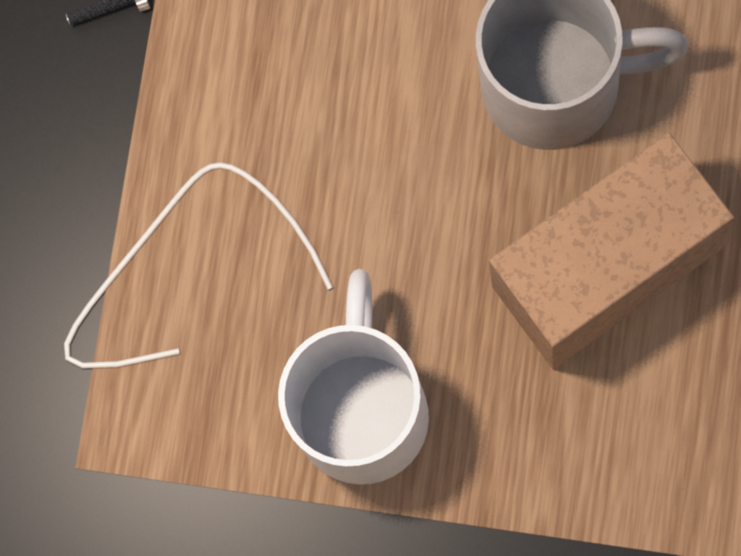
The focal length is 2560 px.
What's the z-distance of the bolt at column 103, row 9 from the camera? ~1.45 m.
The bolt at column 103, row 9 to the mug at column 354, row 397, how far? ~0.26 m.
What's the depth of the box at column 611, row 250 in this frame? ~1.33 m.
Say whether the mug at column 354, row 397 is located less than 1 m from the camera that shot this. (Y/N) N.
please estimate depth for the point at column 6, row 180 ~1.45 m.
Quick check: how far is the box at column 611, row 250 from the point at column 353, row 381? ~0.17 m.
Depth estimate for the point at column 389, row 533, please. ~1.40 m.
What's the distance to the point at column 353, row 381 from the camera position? ~1.41 m.
